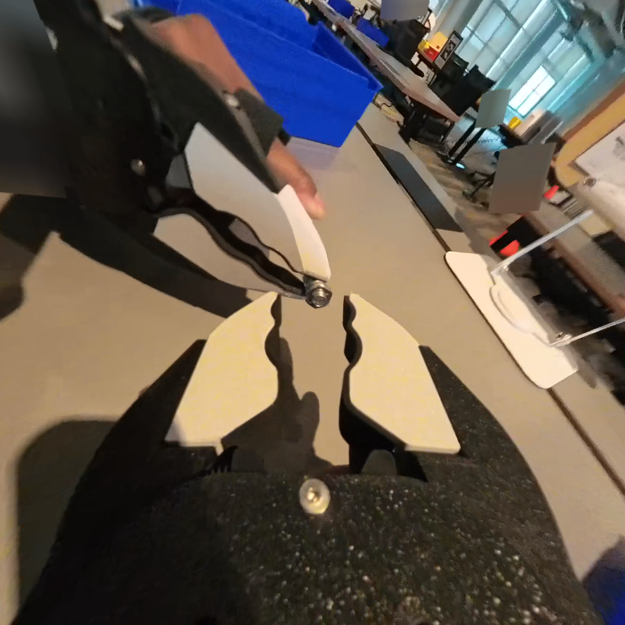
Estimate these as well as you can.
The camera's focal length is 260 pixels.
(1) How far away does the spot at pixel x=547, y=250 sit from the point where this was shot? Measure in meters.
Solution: 1.482 m
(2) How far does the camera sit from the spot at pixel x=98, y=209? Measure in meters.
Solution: 0.134 m
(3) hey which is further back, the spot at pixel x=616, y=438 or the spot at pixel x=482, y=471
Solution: The spot at pixel x=616, y=438
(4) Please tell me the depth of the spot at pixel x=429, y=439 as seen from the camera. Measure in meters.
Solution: 0.062 m
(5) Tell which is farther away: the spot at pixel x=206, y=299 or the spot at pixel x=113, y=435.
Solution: The spot at pixel x=206, y=299
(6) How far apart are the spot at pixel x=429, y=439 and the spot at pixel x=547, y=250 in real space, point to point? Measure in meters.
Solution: 1.963 m
